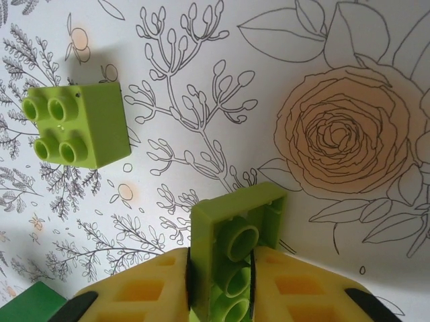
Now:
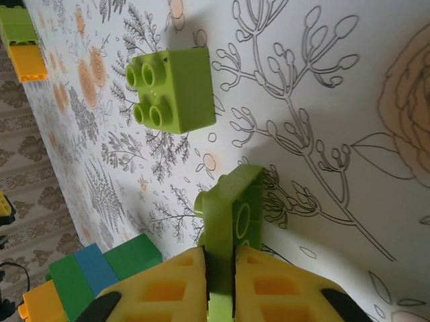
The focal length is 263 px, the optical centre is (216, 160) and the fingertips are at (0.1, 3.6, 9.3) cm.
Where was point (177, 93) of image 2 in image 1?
[92, 128]
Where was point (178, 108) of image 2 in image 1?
[94, 143]
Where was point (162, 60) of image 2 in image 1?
[73, 95]
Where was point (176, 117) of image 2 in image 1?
[92, 152]
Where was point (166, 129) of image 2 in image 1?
[79, 164]
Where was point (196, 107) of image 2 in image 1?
[112, 140]
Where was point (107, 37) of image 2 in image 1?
out of view
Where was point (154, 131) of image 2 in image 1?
[53, 164]
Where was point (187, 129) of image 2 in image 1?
[104, 163]
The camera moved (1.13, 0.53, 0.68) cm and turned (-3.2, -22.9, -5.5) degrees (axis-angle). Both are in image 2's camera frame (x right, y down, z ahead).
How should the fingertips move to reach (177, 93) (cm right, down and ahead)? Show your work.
Match in image 1: (92, 128)
Lens distortion: small
Without the rotation = (92, 128) rotated by (3.2, 22.9, 5.5) degrees = (208, 111)
Disparity in x = 208 - 177 = 31 px
Pixels from centre = 208 - 216 = -8 px
Depth = (focal length * move right - pixels from centre * move ahead) / disparity = (263 * 1.13 - (-8) * 0.68) / 31 = (297.19 - (-5.44)) / 31 = 302.63 / 31 = 9.8 cm
Right of the camera = (x - centre x) * depth / focal length = (177 - 216) * 9.8 / 263 = -1.5 cm
Down from the camera = (y - centre y) * depth / focal length = (93 - 160) * 9.8 / 263 = -2.5 cm
From the fingertips = (right, down, depth) - fingertips = (-1.5, -2.5, 9.8) - (0.1, 3.6, 9.3) = (-1.6, -6.1, 0.5) cm
Between the fingers? no
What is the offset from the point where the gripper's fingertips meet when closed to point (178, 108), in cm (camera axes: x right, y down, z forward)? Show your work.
Match in image 1: (94, 143)
Lens distortion: small
Without the rotation = (94, 143) rotated by (3.2, 22.9, 5.5) degrees = (209, 124)
Disparity in x = 209 - 178 = 31 px
Pixels from centre = 209 - 216 = -7 px
Depth = (focal length * move right - pixels from centre * move ahead) / disparity = (263 * 1.13 - (-7) * 0.68) / 31 = (297.19 - (-4.76)) / 31 = 301.95 / 31 = 9.7 cm
Right of the camera = (x - centre x) * depth / focal length = (178 - 216) * 9.7 / 263 = -1.4 cm
Down from the camera = (y - centre y) * depth / focal length = (108 - 160) * 9.7 / 263 = -1.9 cm
From the fingertips = (right, down, depth) - fingertips = (-1.4, -1.9, 9.7) - (0.1, 3.6, 9.3) = (-1.5, -5.5, 0.4) cm
Between the fingers? no
